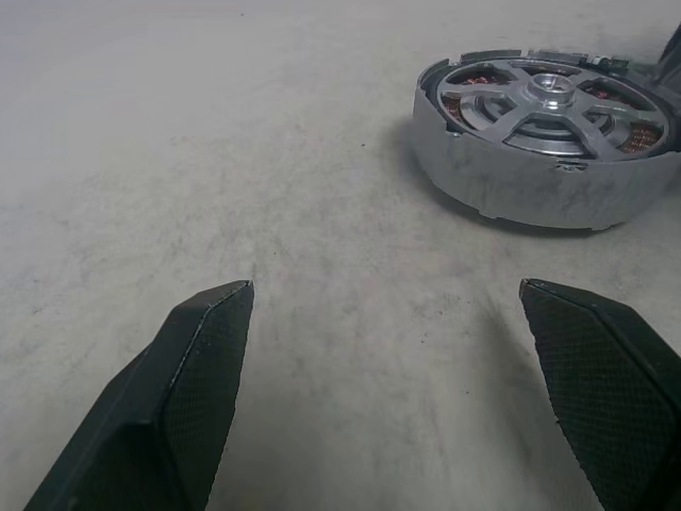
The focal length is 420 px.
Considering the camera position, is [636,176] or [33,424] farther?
[636,176]

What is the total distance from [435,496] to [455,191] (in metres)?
0.09

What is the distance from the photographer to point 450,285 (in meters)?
0.12

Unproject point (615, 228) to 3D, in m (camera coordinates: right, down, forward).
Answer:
(0.089, -0.010, 0.135)

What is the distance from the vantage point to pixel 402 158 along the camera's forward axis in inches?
6.59

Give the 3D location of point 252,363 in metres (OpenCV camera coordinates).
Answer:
(-0.021, 0.026, 0.102)

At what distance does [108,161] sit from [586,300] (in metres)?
0.17

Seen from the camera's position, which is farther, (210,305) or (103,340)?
(103,340)

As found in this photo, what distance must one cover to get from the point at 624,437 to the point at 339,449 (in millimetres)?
51

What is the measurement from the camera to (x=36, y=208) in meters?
0.15

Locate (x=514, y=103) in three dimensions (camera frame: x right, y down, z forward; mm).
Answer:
(58, -51, 139)

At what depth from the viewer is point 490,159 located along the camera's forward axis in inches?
4.70

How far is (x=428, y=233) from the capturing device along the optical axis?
5.32 inches

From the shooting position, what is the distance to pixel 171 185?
0.15 metres

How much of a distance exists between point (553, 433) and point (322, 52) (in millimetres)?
235

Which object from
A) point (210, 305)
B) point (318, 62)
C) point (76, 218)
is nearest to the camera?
point (210, 305)

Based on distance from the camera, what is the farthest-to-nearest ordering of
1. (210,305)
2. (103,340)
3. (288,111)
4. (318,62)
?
(318,62), (288,111), (103,340), (210,305)

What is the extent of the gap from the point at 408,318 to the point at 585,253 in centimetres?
6.2

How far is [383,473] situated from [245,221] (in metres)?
0.09

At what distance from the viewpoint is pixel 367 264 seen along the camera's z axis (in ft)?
0.41

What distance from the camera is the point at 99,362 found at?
10.3cm

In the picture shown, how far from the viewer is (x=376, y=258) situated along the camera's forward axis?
0.13 metres

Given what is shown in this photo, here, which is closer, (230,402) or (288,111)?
(230,402)
